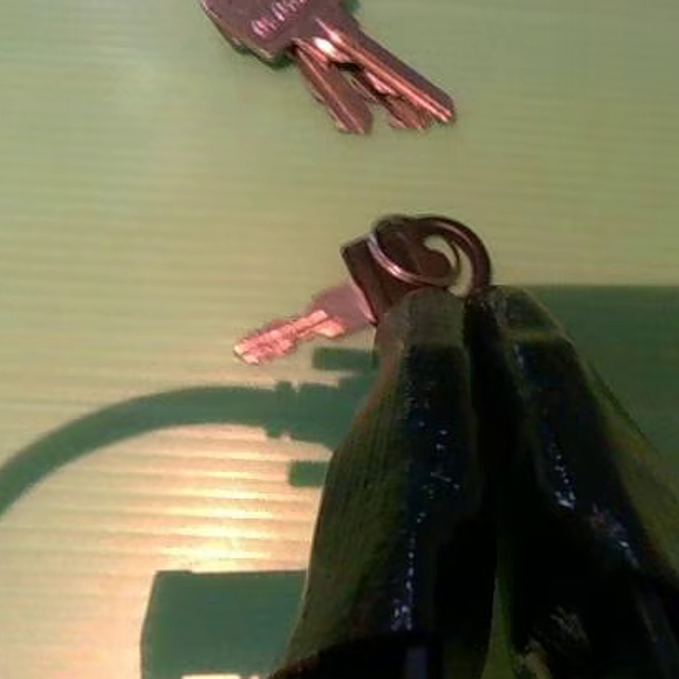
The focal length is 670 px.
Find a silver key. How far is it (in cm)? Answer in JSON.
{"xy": [338, 312], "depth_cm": 11.2}
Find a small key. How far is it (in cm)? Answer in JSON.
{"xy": [264, 17], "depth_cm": 12.5}
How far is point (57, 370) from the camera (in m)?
0.108
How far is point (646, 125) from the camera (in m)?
0.128
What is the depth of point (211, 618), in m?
0.097
